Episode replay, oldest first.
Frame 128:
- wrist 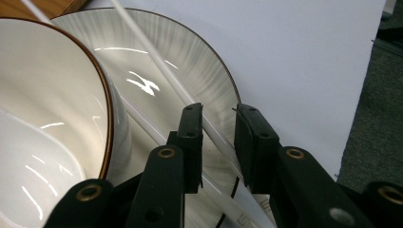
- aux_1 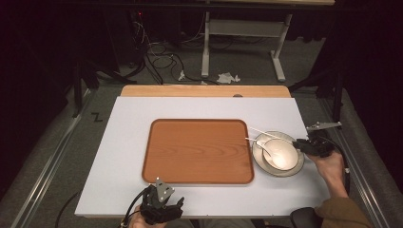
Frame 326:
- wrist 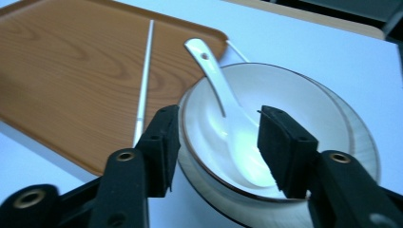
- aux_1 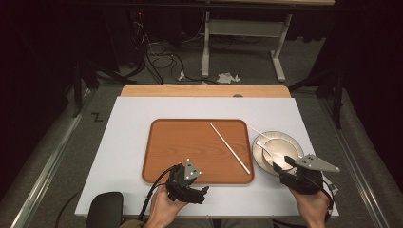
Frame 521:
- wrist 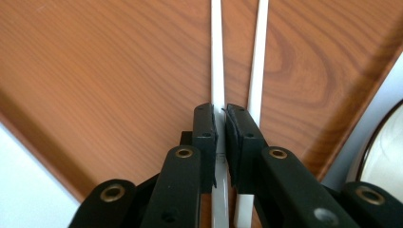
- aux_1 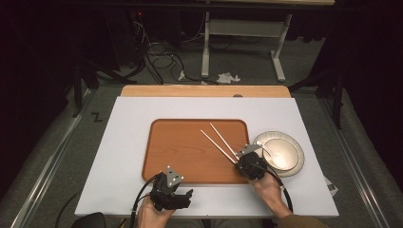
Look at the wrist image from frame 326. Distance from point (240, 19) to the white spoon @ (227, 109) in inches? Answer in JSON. {"estimate_in": 10.7}
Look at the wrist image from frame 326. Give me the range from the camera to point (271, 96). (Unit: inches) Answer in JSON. {"estimate_in": 7.4}
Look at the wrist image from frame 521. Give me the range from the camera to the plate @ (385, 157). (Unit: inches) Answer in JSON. {"estimate_in": 4.3}
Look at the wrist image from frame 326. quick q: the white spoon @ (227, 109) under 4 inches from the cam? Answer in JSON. {"estimate": false}
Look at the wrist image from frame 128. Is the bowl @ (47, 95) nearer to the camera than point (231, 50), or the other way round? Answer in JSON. {"estimate": "bowl @ (47, 95)"}
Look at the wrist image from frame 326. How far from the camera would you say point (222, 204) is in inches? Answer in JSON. {"estimate_in": 5.7}
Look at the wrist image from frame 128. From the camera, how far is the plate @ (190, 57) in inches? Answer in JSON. {"estimate_in": 5.6}
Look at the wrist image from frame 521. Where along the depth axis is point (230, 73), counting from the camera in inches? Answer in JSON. {"estimate_in": 4.9}
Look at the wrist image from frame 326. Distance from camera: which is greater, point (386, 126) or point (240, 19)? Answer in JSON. {"estimate": "point (240, 19)"}
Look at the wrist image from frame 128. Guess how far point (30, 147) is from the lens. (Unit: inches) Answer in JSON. {"estimate_in": 4.1}
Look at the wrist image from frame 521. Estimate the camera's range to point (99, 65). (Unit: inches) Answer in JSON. {"estimate_in": 4.6}
